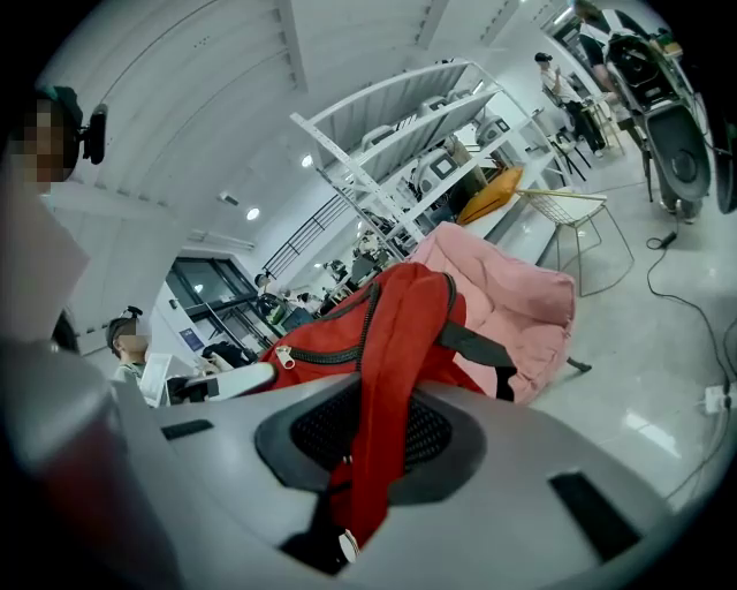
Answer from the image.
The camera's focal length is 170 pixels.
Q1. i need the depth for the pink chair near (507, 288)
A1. 58.0 centimetres.

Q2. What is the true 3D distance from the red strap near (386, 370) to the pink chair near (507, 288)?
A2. 71.7 centimetres.

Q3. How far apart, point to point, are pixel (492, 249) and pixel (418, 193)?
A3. 93.0 centimetres.

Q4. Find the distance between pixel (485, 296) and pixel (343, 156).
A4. 106.4 centimetres.

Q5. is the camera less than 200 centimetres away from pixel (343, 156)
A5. Yes.

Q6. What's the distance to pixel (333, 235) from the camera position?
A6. 613.0 centimetres.

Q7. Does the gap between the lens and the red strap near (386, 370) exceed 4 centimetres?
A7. Yes.

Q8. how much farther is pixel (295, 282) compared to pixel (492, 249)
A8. 558.1 centimetres.

